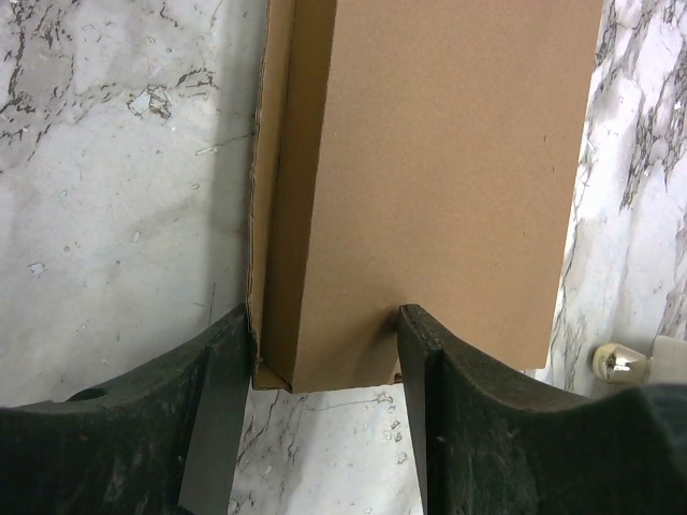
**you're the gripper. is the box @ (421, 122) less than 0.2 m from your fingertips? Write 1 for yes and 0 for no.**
1

